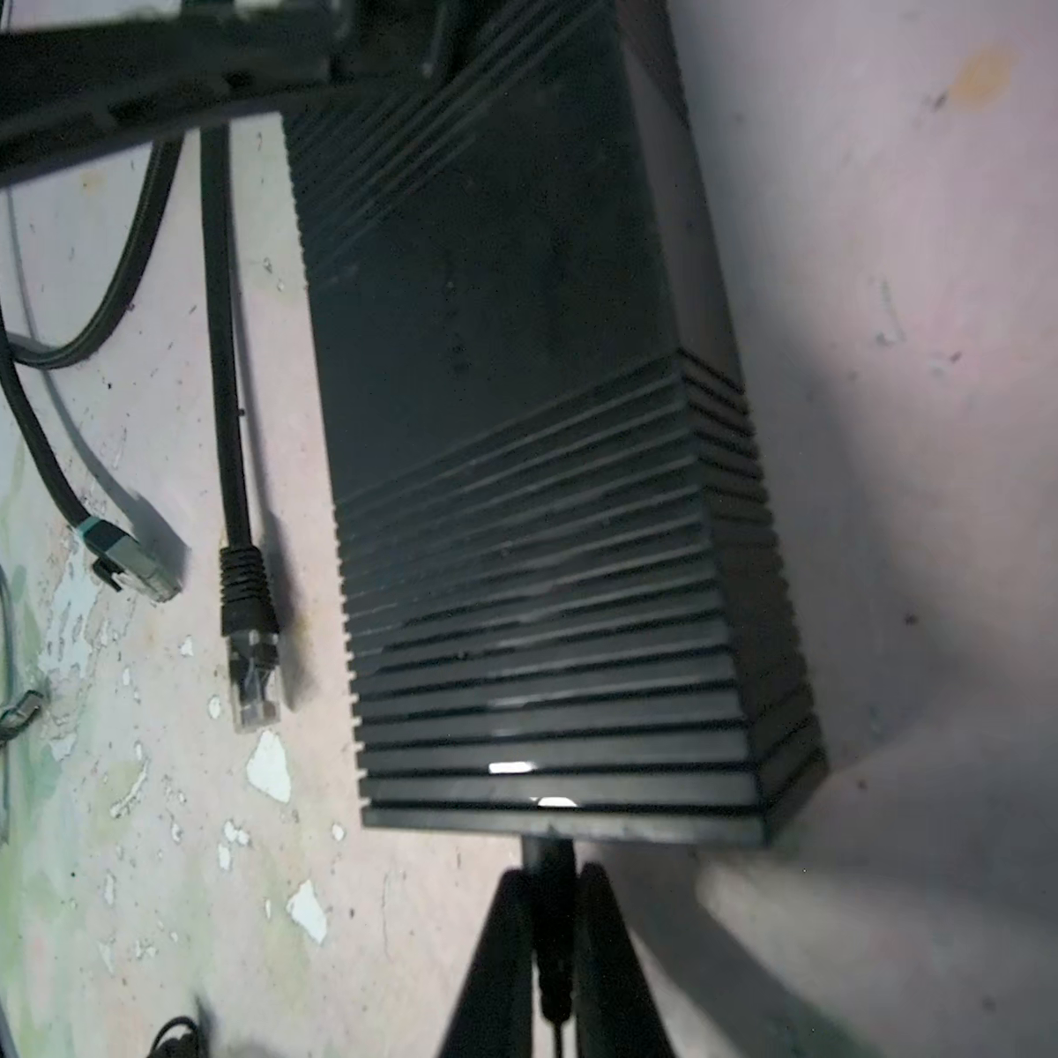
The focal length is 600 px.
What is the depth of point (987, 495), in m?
0.072
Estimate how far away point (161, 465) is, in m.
0.200
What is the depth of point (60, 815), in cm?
25.6
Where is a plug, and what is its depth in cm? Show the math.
Pixel: (245, 592)
Opposite edges: (239, 547), (263, 725)
Size in the image = √((263 − 239)² + (725 − 547)²) = 180 px
Real size ≈ 4.2 cm
Depth = focal length × real size / size in the image = 600 × 4.2 / 180 = 14.0 cm
